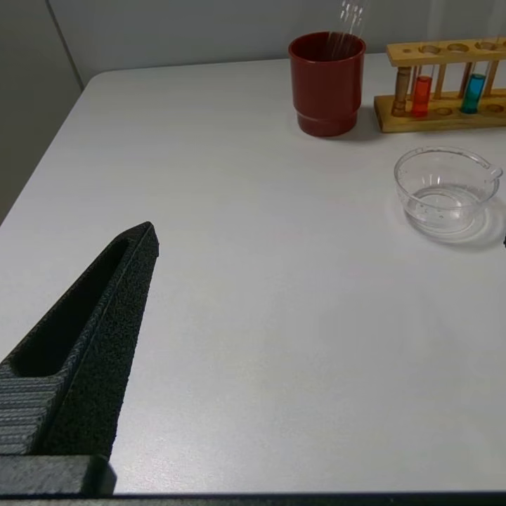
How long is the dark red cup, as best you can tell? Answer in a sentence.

I'd put the dark red cup at 113 millimeters.

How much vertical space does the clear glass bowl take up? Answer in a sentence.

It stands 18 millimeters high.

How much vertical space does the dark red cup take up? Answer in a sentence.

I'd say 86 millimeters.

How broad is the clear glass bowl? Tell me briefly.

Roughly 92 millimeters.

